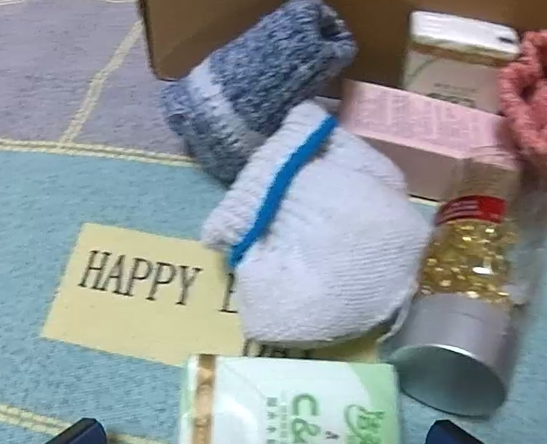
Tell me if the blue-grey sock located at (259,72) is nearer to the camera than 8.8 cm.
no

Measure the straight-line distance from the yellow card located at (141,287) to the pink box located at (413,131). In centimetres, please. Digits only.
12

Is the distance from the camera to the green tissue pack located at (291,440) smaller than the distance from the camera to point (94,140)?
yes

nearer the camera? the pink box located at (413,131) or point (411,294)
point (411,294)

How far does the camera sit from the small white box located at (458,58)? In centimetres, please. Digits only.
20

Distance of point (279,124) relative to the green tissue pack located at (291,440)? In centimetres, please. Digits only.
11

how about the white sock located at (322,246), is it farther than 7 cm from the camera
yes

